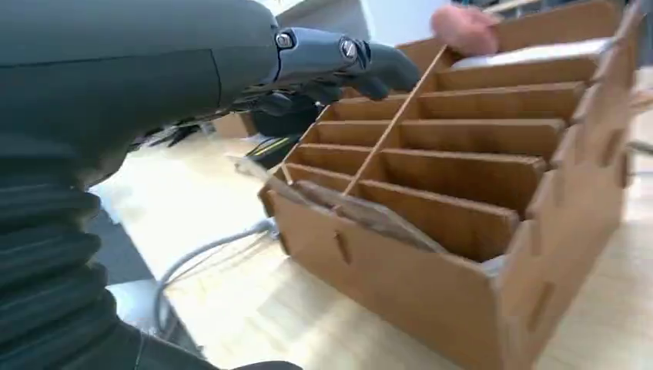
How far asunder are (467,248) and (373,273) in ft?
0.181

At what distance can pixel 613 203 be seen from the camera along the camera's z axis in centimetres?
19.2

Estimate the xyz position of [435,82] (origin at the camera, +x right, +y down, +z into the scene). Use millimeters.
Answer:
(70, -71, 223)

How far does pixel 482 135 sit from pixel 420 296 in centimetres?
8.7

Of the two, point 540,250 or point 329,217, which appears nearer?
point 540,250

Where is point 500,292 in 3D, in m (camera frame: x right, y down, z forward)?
(0.061, 0.038, 0.118)

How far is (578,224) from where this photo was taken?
16.0 centimetres

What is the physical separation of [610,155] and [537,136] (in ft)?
0.193

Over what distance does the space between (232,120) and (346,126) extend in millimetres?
698

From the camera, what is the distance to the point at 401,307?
179mm

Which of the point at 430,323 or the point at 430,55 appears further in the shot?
the point at 430,55

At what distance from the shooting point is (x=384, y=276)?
0.177 meters

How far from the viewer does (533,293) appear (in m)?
0.139

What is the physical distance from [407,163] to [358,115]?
0.107 meters

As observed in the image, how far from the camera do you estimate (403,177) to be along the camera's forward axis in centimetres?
19.8

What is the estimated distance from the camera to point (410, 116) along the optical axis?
215mm

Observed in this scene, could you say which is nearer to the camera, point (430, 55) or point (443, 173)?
point (443, 173)

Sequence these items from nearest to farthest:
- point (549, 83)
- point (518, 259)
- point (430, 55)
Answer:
point (518, 259)
point (549, 83)
point (430, 55)

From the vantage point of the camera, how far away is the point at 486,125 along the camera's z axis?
0.164 m

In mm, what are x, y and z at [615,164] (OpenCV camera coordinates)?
(156, -12, 180)

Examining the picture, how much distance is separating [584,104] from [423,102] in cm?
9.1

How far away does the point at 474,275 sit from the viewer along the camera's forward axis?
12.2 cm

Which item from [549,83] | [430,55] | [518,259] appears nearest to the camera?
[518,259]
